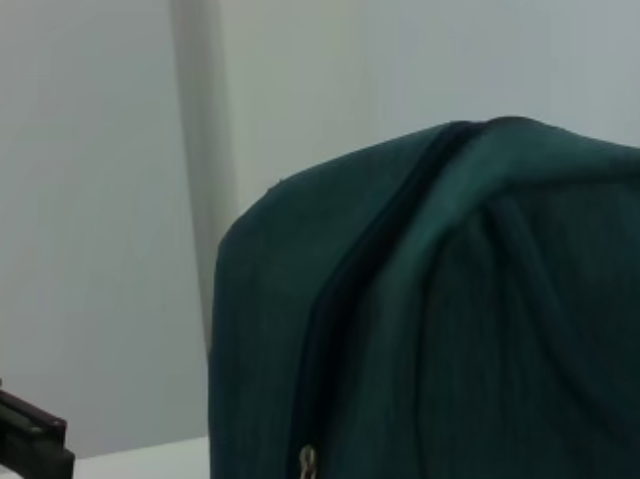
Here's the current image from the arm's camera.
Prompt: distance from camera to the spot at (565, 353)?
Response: 40.8 cm

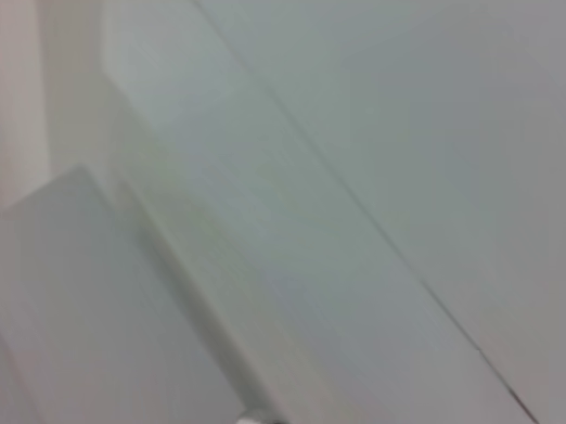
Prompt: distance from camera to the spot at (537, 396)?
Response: 72.6 cm

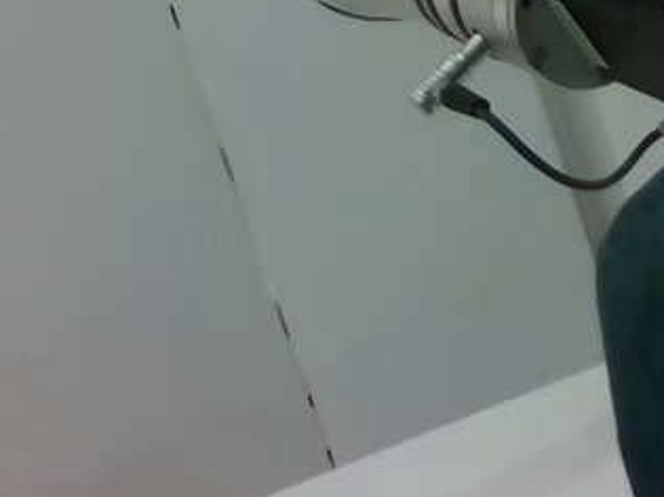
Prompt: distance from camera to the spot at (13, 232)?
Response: 146.8 cm

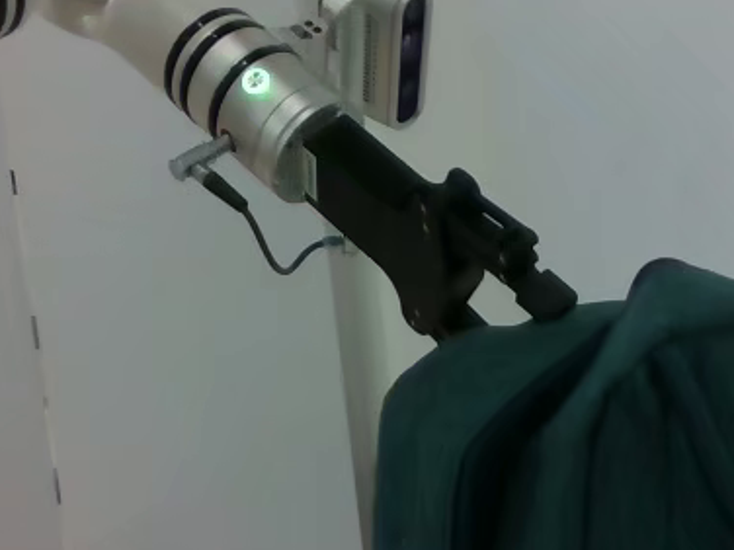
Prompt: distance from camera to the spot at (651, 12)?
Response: 83.6 cm

